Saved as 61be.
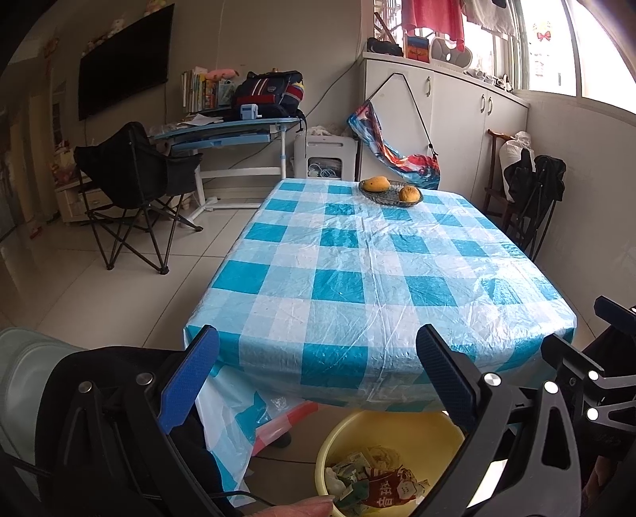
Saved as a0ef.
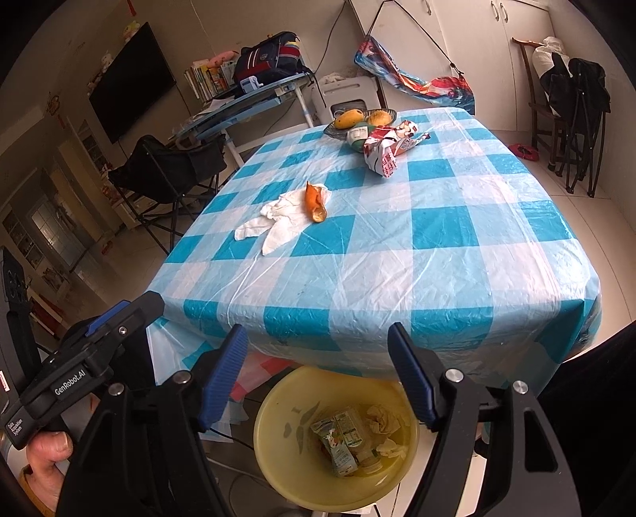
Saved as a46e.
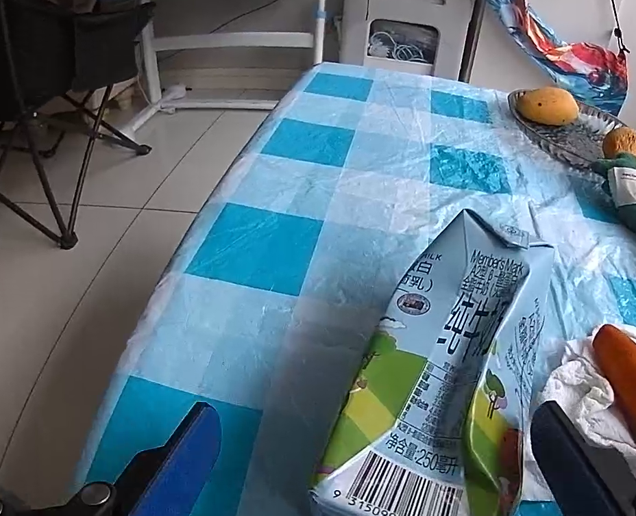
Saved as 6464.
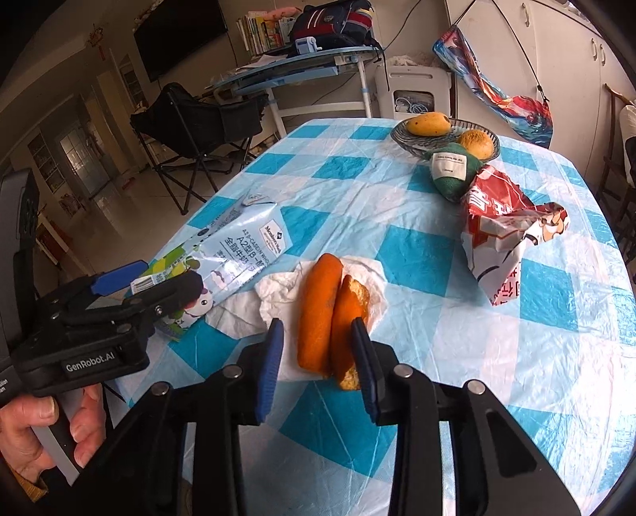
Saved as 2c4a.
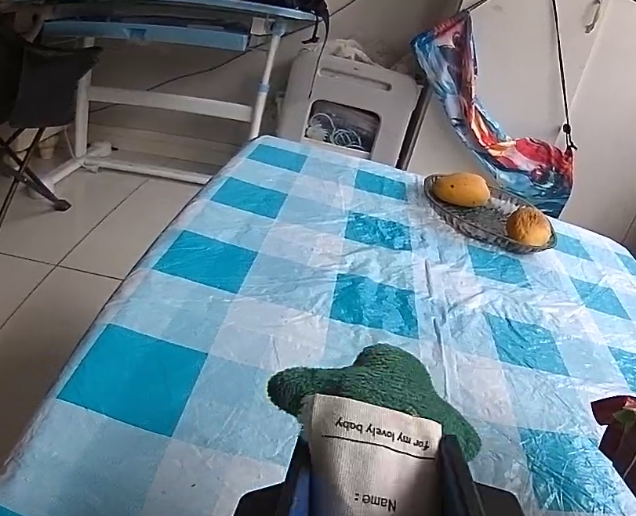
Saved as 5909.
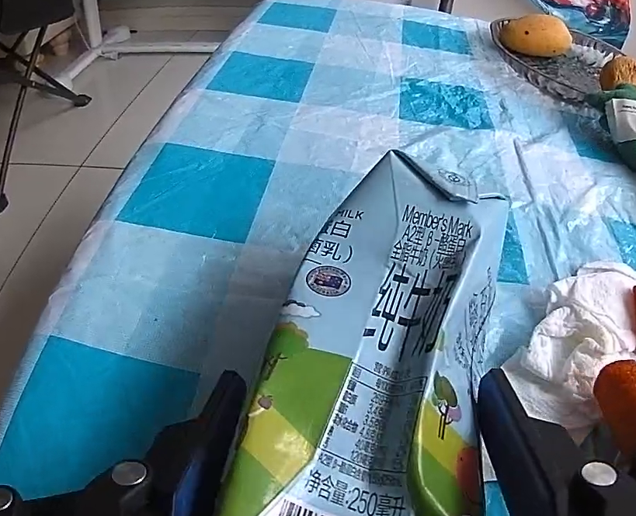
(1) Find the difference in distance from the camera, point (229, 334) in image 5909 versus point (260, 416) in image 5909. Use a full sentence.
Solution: The range offset of point (229, 334) in image 5909 beyond point (260, 416) in image 5909 is 61 millimeters.
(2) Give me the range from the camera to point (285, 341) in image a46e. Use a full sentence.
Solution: The photo places point (285, 341) in image a46e at a depth of 163 millimeters.
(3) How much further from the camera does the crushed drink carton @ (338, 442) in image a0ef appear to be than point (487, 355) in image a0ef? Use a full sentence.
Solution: From the viewpoint, the crushed drink carton @ (338, 442) in image a0ef is farther than point (487, 355) in image a0ef by approximately 209 millimeters.
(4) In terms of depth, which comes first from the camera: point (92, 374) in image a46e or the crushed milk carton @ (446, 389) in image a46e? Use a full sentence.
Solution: Looking at point (92, 374) in image a46e and the crushed milk carton @ (446, 389) in image a46e, the camera sits closer to the crushed milk carton @ (446, 389) in image a46e.
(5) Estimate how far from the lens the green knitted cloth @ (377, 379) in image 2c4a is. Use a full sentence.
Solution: The camera sees the green knitted cloth @ (377, 379) in image 2c4a at a depth of 118 millimeters.
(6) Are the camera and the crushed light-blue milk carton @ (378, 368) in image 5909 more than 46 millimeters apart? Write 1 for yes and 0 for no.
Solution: 1
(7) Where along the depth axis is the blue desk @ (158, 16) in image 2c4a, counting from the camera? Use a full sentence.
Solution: The blue desk @ (158, 16) in image 2c4a lies at roughly 1048 millimeters from the camera.
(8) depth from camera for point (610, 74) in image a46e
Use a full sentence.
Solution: The distance between the lens and point (610, 74) in image a46e is 911 millimeters.
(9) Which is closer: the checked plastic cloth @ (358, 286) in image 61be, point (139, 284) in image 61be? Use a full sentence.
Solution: Comparing the checked plastic cloth @ (358, 286) in image 61be with point (139, 284) in image 61be, the nearer to the camera is the checked plastic cloth @ (358, 286) in image 61be.
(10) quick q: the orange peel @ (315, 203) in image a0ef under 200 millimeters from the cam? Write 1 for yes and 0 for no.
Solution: 0
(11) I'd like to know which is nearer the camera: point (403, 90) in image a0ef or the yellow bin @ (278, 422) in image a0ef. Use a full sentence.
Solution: Of point (403, 90) in image a0ef and the yellow bin @ (278, 422) in image a0ef, the camera is closer to the yellow bin @ (278, 422) in image a0ef.
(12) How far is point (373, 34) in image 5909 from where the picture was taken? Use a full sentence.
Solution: The distance between the lens and point (373, 34) in image 5909 is 332 millimeters.
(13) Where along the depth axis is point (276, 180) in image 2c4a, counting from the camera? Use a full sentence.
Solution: From where the picture was taken, point (276, 180) in image 2c4a is about 441 millimeters away.
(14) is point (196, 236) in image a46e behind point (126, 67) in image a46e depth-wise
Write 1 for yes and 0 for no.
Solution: 0
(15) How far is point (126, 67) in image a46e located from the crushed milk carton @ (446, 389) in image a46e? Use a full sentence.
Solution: As the crow flies, point (126, 67) in image a46e to the crushed milk carton @ (446, 389) in image a46e is 1007 millimeters.
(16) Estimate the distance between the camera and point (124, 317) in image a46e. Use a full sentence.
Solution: The photo places point (124, 317) in image a46e at a depth of 715 millimeters.
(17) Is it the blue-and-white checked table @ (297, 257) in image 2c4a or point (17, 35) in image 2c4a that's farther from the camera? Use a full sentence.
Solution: Looking at the blue-and-white checked table @ (297, 257) in image 2c4a and point (17, 35) in image 2c4a, the one further back is point (17, 35) in image 2c4a.
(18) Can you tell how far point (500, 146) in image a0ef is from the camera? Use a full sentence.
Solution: By my estimate, point (500, 146) in image a0ef is 237 millimeters from the camera.
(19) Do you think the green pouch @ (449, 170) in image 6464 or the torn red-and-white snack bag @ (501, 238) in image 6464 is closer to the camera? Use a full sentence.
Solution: Looking at the green pouch @ (449, 170) in image 6464 and the torn red-and-white snack bag @ (501, 238) in image 6464, what sits nearer the lens is the torn red-and-white snack bag.
